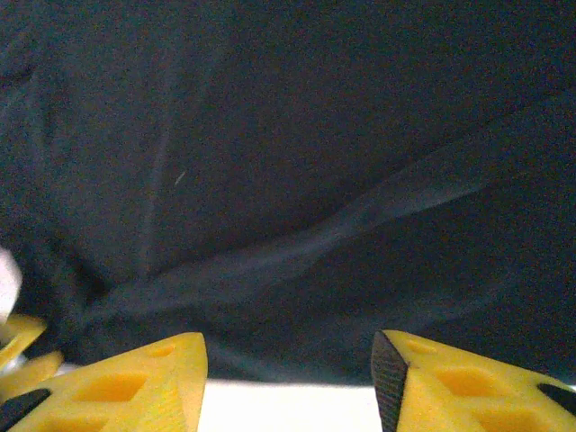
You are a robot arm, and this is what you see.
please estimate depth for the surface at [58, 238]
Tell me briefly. Estimated at 15.7 inches.
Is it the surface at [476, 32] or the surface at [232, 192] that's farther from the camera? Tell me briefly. That would be the surface at [232, 192].
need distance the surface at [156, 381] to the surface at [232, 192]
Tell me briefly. 7.3 inches or so.
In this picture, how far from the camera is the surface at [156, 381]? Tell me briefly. Roughly 2.6 inches from the viewpoint.
